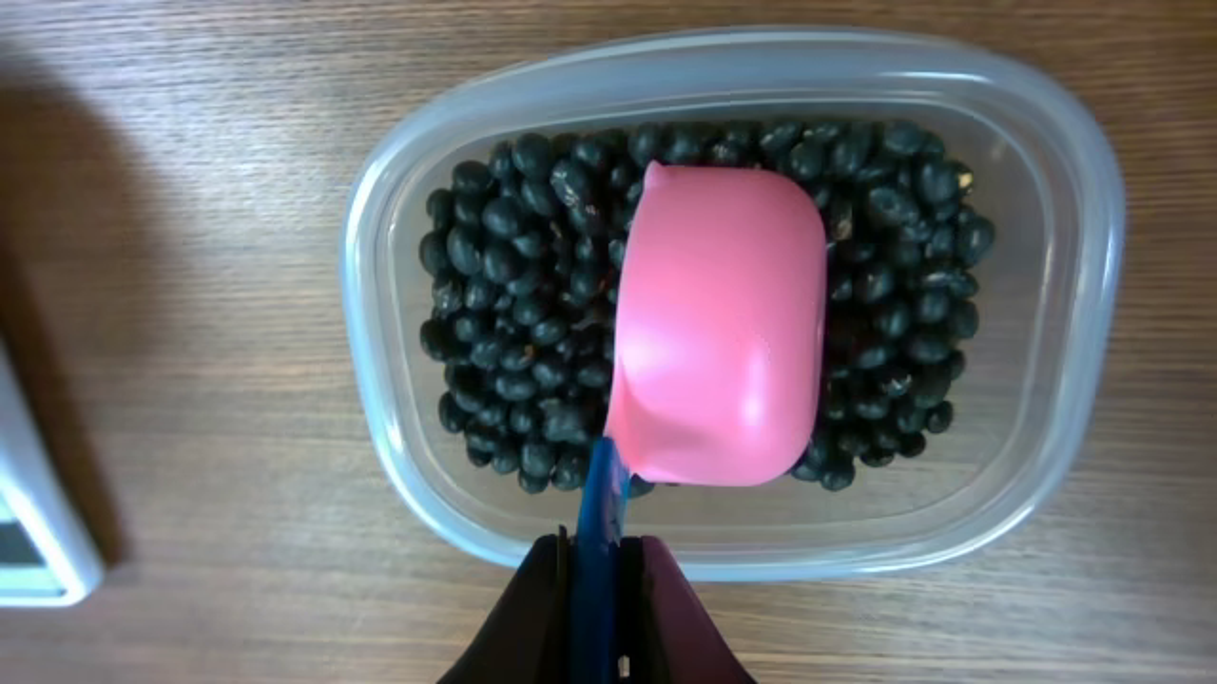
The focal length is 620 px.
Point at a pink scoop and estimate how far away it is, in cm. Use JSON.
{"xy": [719, 295], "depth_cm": 12.5}
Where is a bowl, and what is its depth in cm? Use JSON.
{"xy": [888, 78], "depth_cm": 11.6}
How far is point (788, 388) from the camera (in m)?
0.127
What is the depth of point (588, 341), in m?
0.153
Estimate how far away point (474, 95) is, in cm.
12.2
